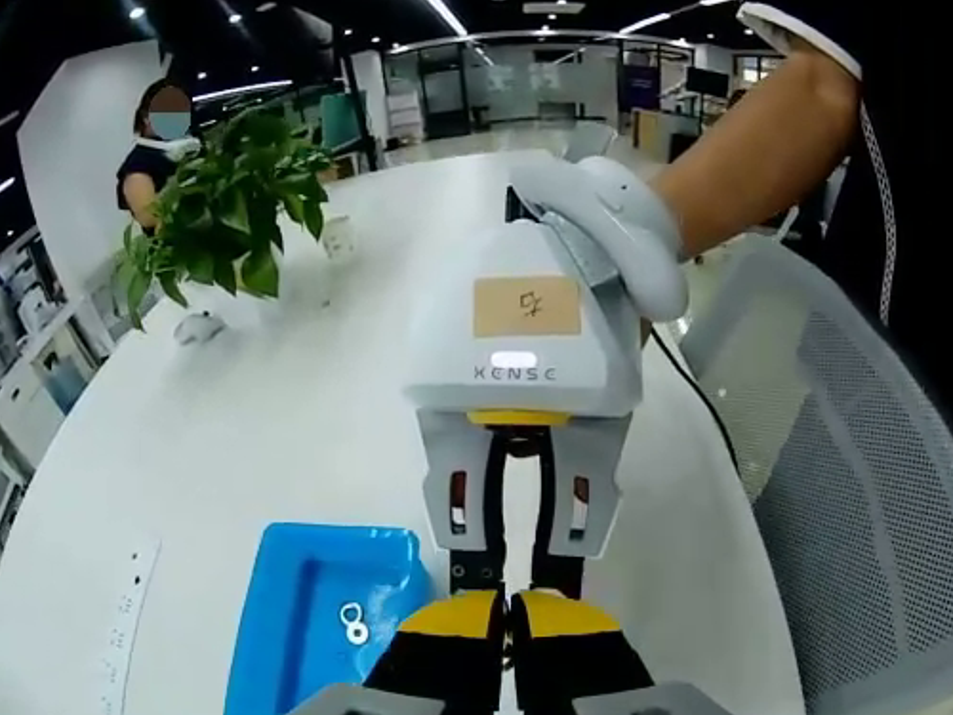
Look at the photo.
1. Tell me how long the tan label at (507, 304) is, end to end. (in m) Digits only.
0.025
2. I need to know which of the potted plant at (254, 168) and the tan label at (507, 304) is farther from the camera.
potted plant
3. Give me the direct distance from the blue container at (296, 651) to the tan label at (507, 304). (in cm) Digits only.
28.8
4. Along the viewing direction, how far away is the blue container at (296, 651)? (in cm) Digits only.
22.8
